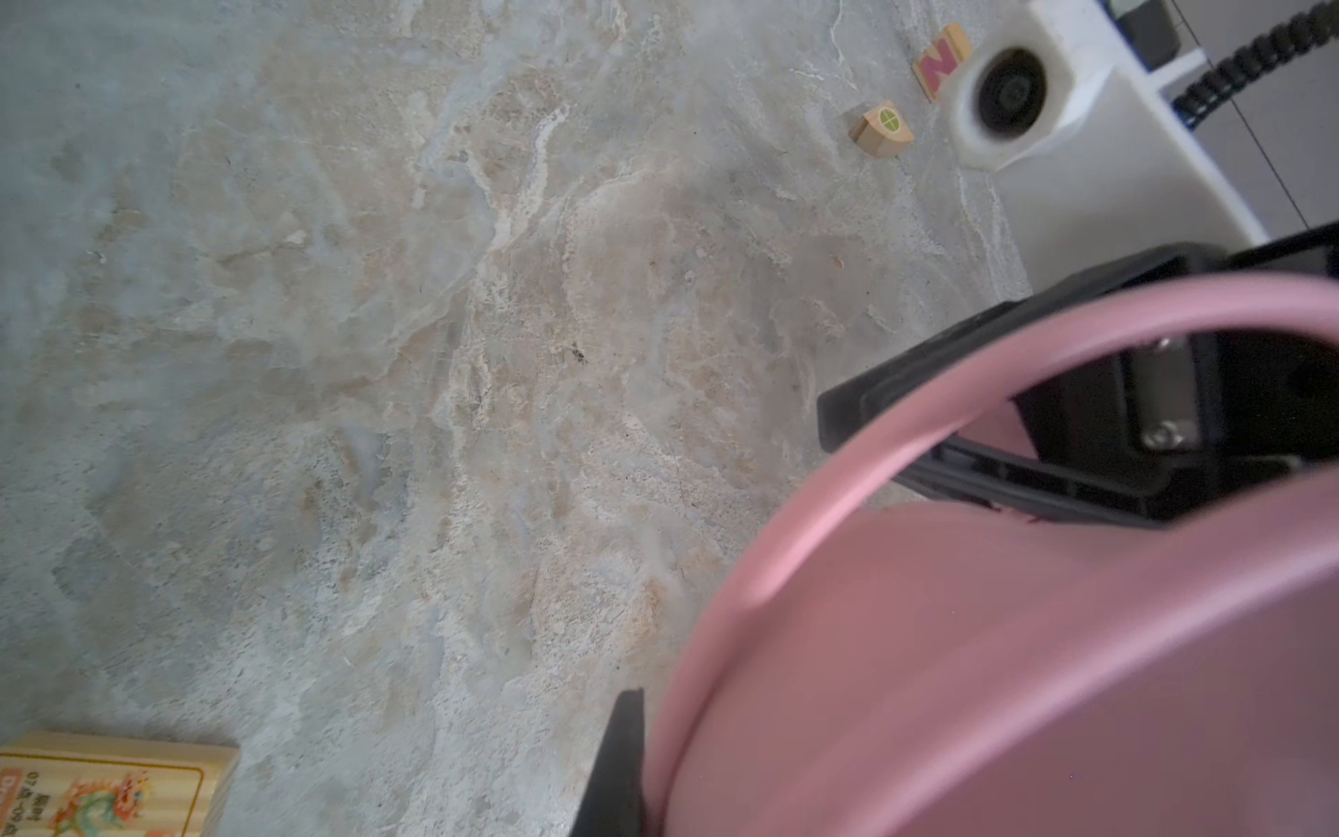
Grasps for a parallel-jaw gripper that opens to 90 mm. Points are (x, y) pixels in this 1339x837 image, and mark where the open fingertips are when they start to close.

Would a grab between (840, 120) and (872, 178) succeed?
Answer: No

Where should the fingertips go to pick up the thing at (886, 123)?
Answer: [[850, 107], [904, 173]]

